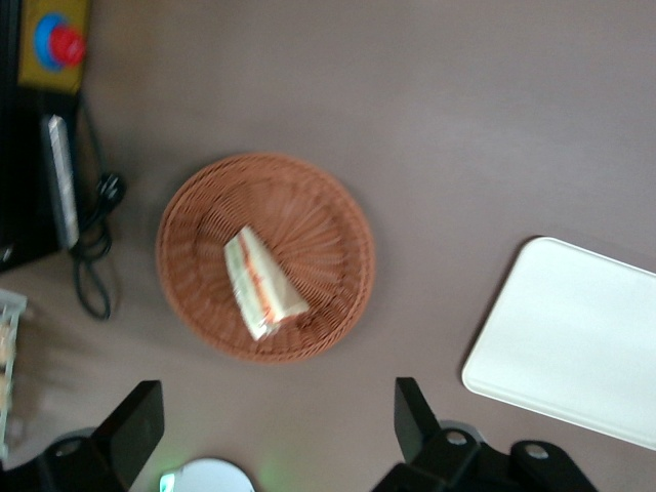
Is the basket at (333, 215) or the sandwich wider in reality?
The basket.
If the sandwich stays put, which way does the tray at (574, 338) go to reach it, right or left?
Left.
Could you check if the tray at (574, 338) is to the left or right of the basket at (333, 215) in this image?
Right.
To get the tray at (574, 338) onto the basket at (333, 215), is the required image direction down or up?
Up.
